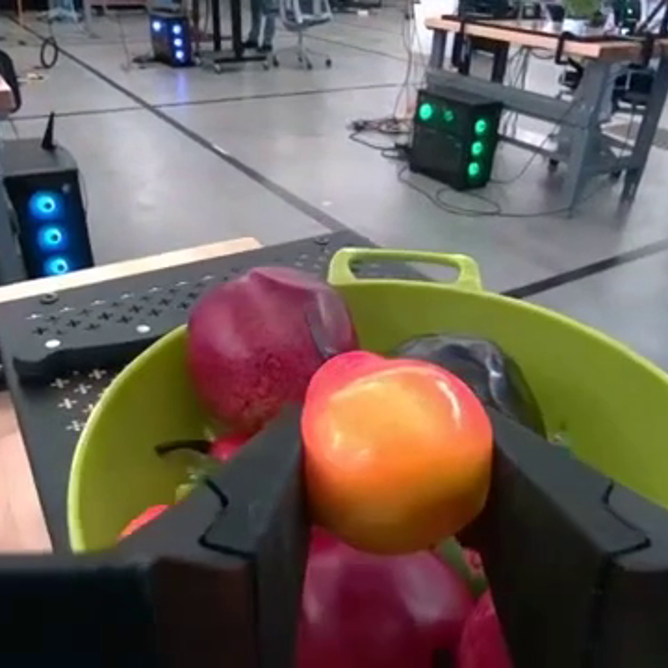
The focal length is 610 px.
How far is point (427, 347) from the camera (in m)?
0.172
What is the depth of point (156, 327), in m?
0.287
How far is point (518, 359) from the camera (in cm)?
19.7
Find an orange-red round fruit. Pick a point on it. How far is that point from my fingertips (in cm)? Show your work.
Where the fingertips would meet: pixel (395, 434), depth ≈ 10.9 cm
Orange-red round fruit: pixel (394, 446), depth ≈ 8.6 cm
Forward = object depth − fingertip depth = 8.6 − 10.9 = -2.3 cm
Right of the fingertips ≈ -0.2 cm
Down from the fingertips ≈ -0.2 cm
Straight-line distance = √(forward² + right² + down²) = √((-2.3)² + (-0.2)² + (-0.2)²) = 2.3 cm
